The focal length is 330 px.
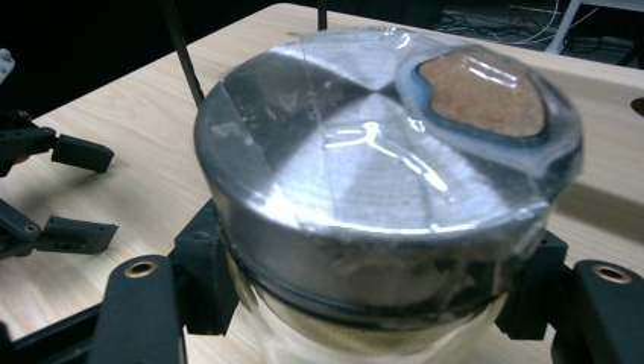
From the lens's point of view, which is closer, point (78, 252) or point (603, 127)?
point (78, 252)

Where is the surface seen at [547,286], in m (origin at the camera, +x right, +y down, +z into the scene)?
(0.050, 0.023, 0.073)

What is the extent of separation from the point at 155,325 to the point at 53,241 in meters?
0.20

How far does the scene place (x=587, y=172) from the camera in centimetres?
26.5

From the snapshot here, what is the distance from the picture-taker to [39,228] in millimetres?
196

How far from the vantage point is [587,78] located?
1.196 feet

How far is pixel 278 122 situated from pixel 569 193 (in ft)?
0.89

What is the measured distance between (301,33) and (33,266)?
41.6 centimetres

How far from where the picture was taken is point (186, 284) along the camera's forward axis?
7.1 centimetres

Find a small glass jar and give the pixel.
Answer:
(380, 228)

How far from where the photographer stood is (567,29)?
159.6 cm

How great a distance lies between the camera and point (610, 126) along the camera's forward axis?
303 mm

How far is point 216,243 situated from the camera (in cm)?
7.3

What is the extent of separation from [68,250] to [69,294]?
0.03 meters

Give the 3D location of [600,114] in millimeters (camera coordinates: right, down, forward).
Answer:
(270, -65, 317)

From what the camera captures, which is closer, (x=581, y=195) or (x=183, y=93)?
(x=581, y=195)

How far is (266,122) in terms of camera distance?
0.07 meters

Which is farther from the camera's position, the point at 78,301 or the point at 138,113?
the point at 138,113
